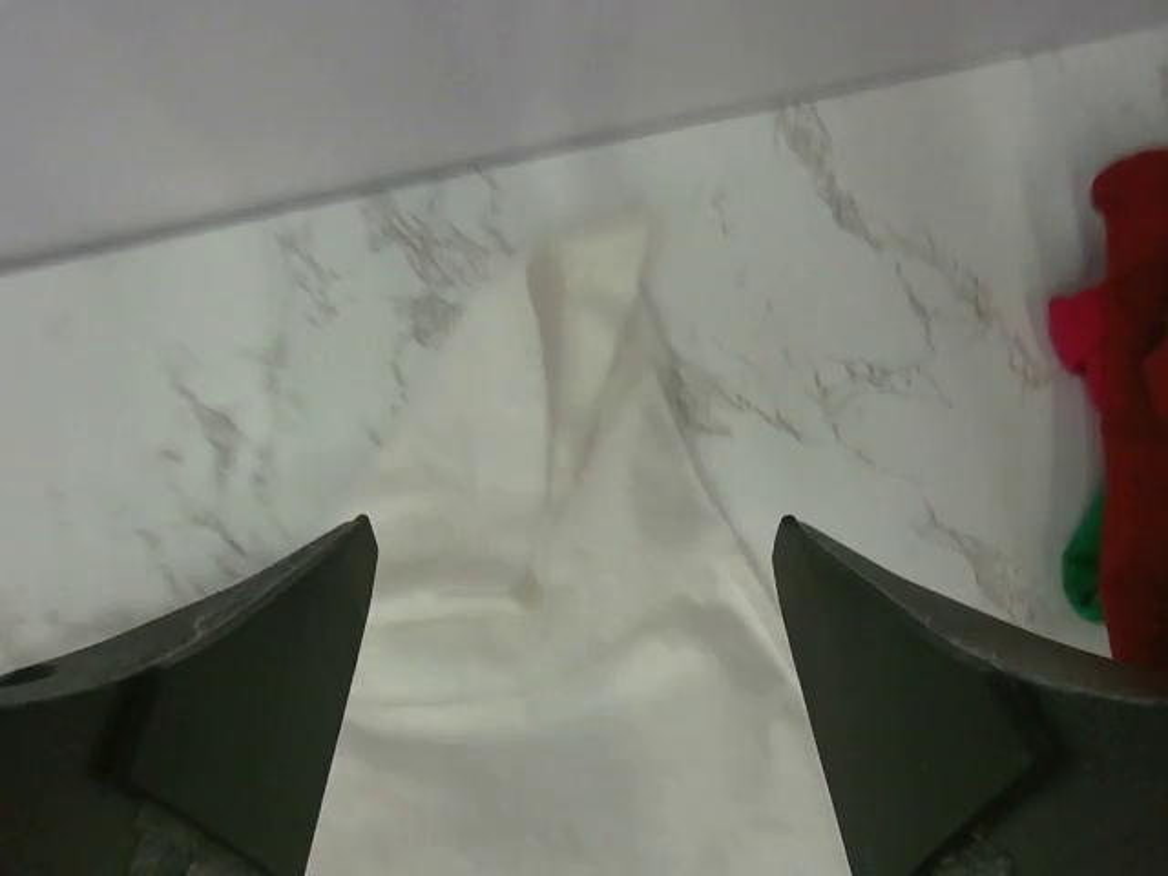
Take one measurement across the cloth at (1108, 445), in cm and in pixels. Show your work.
True size ≈ 16.3 cm
Opposite edges: (1108, 168), (1108, 634)
Size in pixels = 634 − 168 = 466 px
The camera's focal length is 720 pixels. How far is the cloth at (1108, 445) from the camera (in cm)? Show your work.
Distance from the camera = focal length × true size / size in pixels = 720 × 16.3 / 466 = 25.2 cm
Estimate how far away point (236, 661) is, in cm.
9.1
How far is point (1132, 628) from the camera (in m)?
0.234
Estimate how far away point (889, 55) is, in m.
0.266
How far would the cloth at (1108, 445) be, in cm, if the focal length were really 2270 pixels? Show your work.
Distance from the camera = focal length × true size / size in pixels = 2270 × 16.3 / 466 = 79.4 cm
